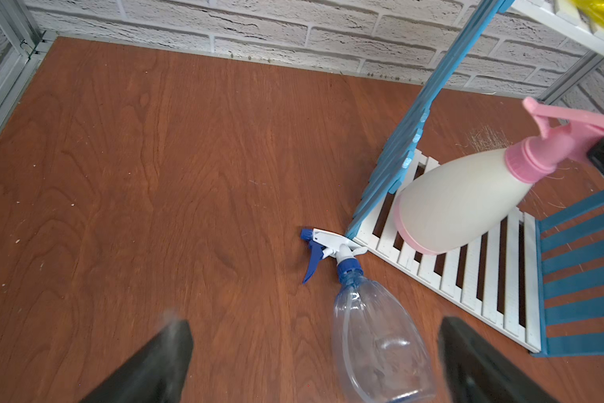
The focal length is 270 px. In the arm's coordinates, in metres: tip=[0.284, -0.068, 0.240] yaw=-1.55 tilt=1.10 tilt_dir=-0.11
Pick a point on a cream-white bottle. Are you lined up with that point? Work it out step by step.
Cream-white bottle: at (460, 200)
Going straight down, the gripper lands at: (264, 361)
Offset right in the picture ≈ 0.175 m
Offset up in the picture ≈ 0.126 m
Picture right, in the arm's axes = (cos(yaw), sin(yaw)) = (cos(-1.55), sin(-1.55)) = (0.021, -1.000)
Picture up, in the arm's axes = (-sin(yaw), cos(yaw)) = (1.000, 0.021)
Move = offset right × picture right + offset up × picture up = 0.175 × (0.021, -1.000) + 0.126 × (1.000, 0.021) = (0.130, -0.172) m
Goal = tip + move = (0.284, -0.068) + (0.130, -0.172) = (0.414, -0.240) m
Distance to move = √(0.130² + (-0.172)²) = 0.216 m
Lined up (within 0.02 m)? 0.216 ≥ 0.02, so no
